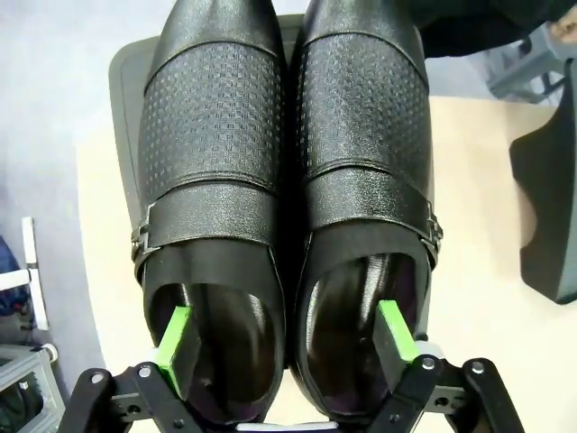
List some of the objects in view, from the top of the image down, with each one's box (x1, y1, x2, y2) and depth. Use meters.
- dark gray plastic object: [109, 14, 303, 228], 0.182 m
- gray plastic stool: [488, 24, 577, 104], 1.059 m
- dark gray plastic object: [510, 60, 577, 304], 0.258 m

